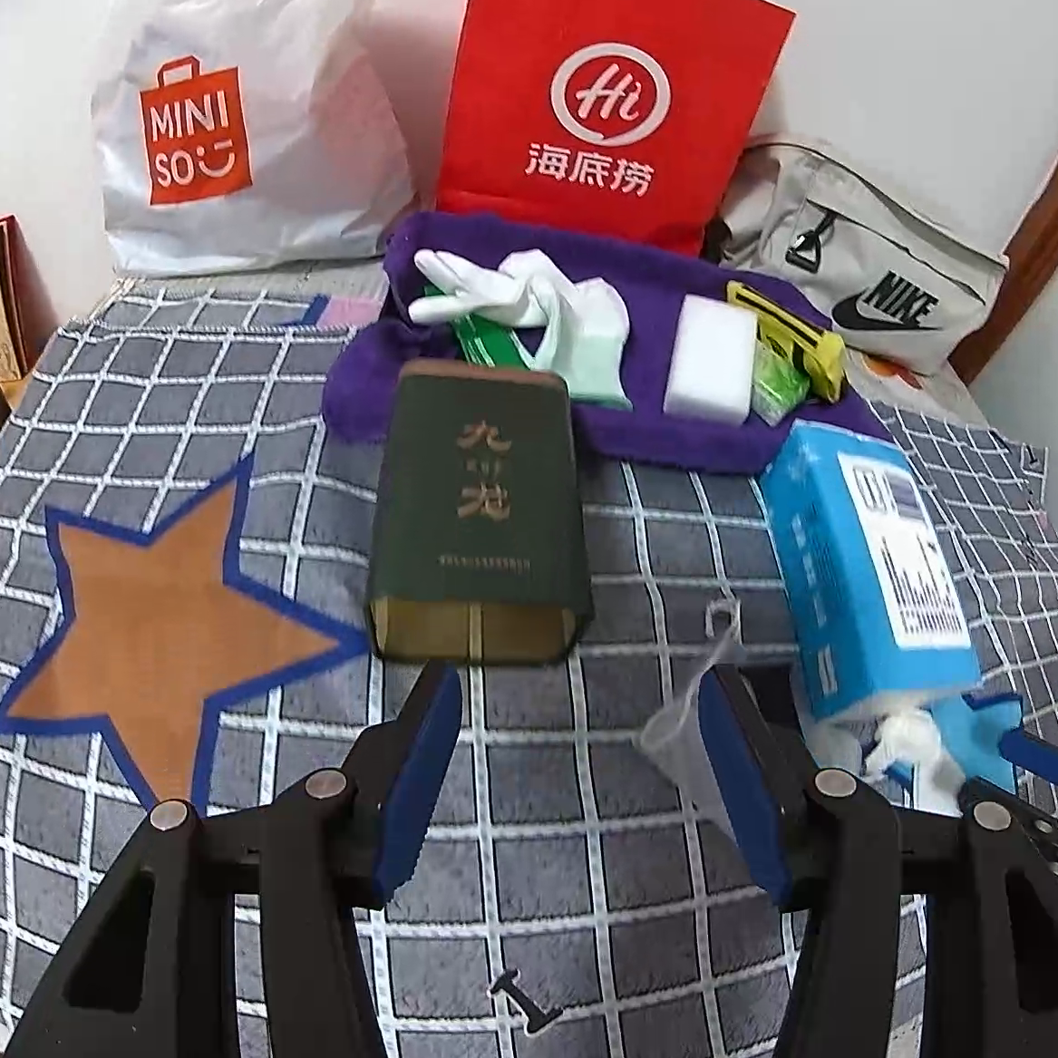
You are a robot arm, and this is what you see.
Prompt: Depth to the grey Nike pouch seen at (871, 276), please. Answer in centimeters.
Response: Around 42.4 centimeters.

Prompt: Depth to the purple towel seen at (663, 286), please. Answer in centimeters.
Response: Around 42.8 centimeters.

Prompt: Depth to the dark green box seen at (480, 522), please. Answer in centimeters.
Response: Around 19.5 centimeters.

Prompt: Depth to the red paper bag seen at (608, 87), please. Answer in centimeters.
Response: Around 30.3 centimeters.

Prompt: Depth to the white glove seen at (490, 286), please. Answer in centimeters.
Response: Around 32.6 centimeters.

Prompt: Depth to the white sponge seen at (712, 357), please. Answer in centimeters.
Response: Around 32.7 centimeters.

